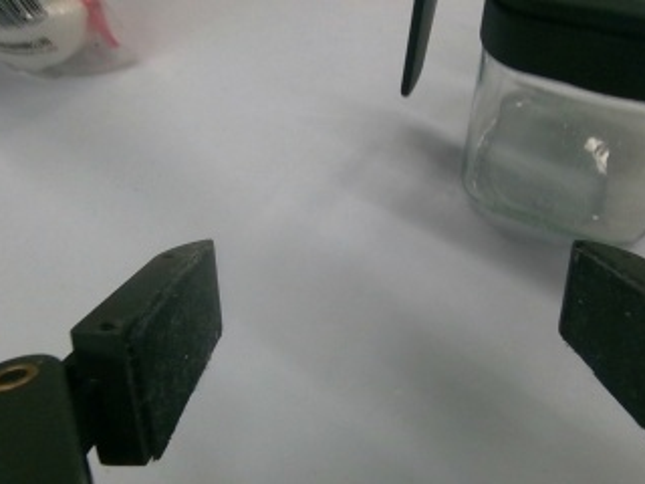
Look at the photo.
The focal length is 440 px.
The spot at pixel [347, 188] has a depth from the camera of 18.7 centimetres.
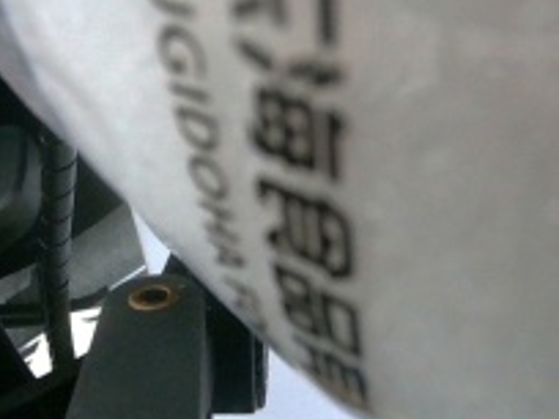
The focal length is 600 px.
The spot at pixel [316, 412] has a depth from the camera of 22.5 centimetres.
